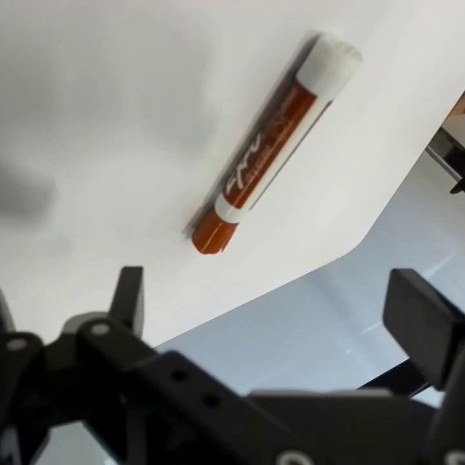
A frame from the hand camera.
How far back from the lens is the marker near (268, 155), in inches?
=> Approximately 8.0 in
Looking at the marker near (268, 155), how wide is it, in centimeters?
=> Approximately 1.7 cm
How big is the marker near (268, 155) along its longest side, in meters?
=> Approximately 0.117 m
